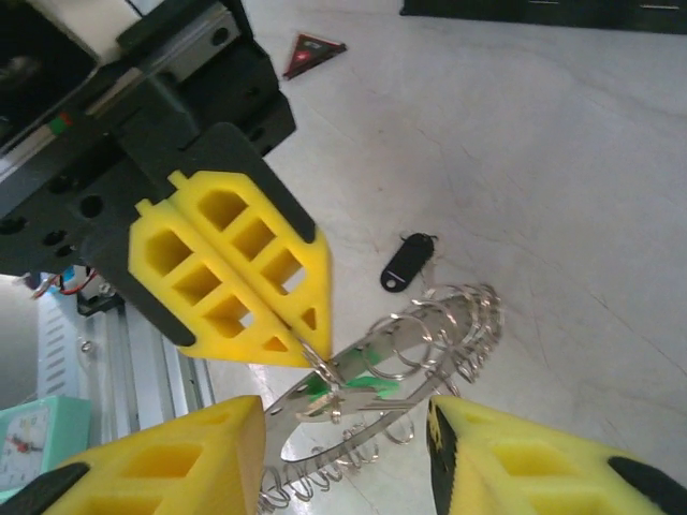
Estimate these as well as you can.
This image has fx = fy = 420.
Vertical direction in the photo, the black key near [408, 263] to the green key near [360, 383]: down.
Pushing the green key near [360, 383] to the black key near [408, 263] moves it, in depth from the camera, farther
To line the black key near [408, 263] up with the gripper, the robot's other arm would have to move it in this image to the left.
